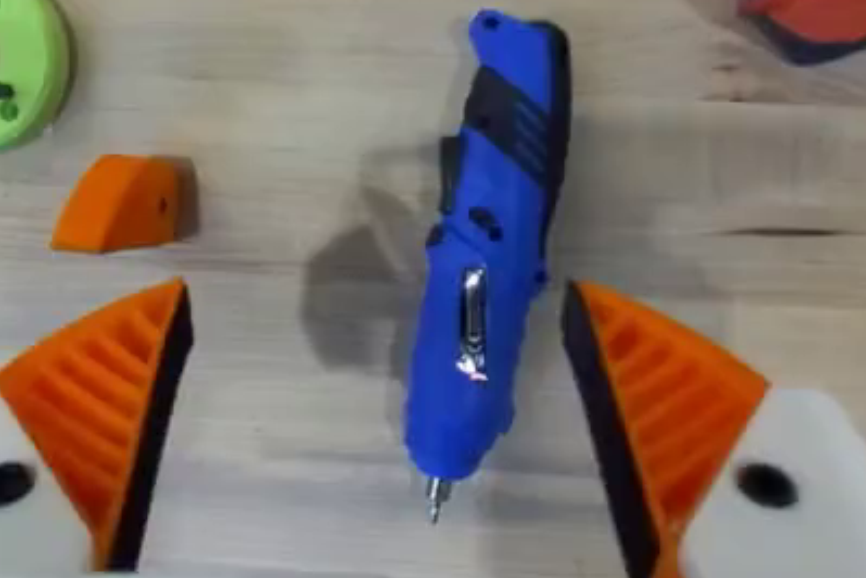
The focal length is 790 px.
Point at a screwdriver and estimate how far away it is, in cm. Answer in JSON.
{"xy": [485, 264], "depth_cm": 33.5}
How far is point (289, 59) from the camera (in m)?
0.374
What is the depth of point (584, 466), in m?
0.383
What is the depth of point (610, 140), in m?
0.369
